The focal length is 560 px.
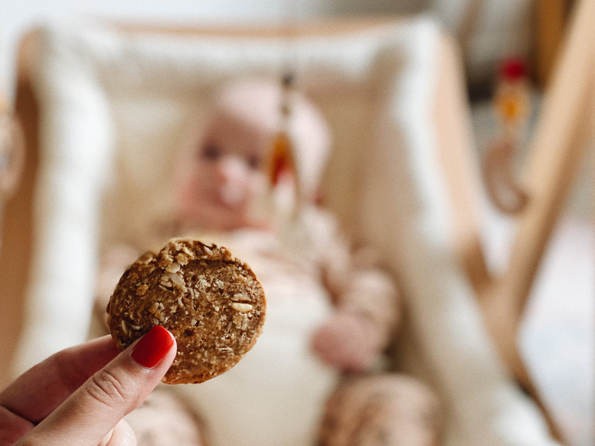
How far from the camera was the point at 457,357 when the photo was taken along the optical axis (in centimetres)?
63

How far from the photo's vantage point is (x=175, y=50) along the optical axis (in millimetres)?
966

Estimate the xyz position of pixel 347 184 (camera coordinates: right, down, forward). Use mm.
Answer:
(94, -71, 1049)

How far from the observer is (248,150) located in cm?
85

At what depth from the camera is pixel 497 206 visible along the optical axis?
0.72 meters

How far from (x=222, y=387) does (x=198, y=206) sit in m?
0.60

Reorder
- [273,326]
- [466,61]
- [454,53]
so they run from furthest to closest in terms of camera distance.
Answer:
[466,61]
[454,53]
[273,326]

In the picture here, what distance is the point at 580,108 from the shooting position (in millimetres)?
625

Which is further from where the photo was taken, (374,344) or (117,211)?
(117,211)

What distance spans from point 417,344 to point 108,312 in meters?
0.57

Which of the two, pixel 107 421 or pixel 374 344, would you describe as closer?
pixel 107 421

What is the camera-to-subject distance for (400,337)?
2.48ft

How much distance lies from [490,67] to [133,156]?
4.03 feet

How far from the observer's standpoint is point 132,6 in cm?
140

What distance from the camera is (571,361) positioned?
0.94 m

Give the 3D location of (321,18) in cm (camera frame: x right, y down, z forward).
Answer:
(6, -56, 154)

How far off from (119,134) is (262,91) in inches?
11.2

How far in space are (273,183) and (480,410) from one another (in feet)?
1.04

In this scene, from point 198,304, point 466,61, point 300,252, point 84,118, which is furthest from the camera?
point 466,61

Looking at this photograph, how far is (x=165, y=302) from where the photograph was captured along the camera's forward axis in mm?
203

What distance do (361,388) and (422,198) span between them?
1.28ft

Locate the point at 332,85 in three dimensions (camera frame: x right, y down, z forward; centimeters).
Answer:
(6, -25, 101)
